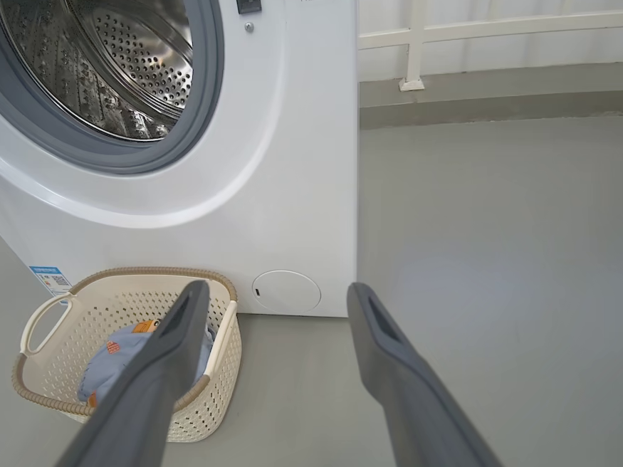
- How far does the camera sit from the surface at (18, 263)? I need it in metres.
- ~0.753 m
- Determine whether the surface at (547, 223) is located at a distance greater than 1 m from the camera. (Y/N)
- N
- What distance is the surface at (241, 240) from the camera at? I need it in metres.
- ~0.461 m
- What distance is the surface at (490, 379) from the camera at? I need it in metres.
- ~0.480 m
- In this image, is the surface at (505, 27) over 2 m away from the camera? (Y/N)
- N
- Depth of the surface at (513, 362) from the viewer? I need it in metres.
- ~0.497 m
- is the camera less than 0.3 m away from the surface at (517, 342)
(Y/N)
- N
